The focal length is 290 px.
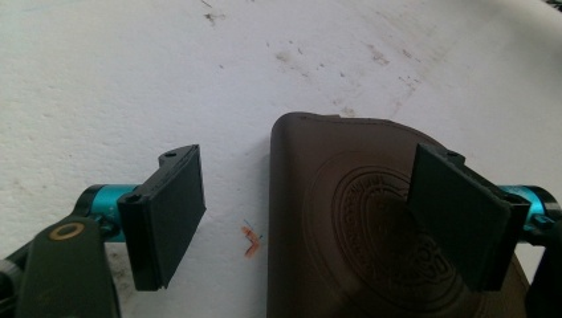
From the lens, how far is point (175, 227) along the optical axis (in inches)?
2.86

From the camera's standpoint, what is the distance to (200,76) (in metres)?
0.15

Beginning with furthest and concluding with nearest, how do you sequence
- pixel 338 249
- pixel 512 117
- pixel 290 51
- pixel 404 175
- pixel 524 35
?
pixel 524 35, pixel 512 117, pixel 290 51, pixel 404 175, pixel 338 249

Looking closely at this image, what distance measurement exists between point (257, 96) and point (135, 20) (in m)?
0.08

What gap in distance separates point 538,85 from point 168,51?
31.1 centimetres

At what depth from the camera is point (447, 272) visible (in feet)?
0.30

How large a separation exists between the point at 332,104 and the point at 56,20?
0.477 ft

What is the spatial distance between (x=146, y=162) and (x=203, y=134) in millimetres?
27

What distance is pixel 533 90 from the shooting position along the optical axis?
249 mm

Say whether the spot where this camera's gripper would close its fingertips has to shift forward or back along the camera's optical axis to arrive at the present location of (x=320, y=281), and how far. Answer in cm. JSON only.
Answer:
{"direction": "back", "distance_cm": 3.4}

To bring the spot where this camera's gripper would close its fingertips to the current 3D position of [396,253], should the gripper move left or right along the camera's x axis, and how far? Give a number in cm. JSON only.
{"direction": "right", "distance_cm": 2.7}

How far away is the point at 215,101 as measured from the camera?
140 millimetres

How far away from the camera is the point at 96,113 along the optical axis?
0.12 m

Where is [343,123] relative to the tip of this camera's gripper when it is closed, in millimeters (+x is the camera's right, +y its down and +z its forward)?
(19, -23, 16)

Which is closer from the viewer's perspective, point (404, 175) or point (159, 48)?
point (404, 175)

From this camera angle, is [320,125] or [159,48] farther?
[159,48]

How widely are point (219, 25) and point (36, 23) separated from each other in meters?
0.09

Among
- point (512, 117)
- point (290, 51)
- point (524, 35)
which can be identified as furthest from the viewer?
point (524, 35)

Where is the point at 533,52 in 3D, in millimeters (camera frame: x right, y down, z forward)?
(263, -111, 298)

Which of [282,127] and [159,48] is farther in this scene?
[159,48]

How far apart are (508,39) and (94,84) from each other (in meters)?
0.38

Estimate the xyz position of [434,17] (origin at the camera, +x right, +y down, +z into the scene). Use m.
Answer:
(0.146, -0.135, 0.273)

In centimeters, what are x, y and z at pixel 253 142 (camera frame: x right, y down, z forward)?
(-1.3, -0.8, 13.4)

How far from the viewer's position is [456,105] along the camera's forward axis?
201mm

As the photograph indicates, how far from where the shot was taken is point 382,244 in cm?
9.1

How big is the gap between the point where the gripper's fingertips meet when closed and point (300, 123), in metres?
0.02

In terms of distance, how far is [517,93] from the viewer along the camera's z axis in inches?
9.35
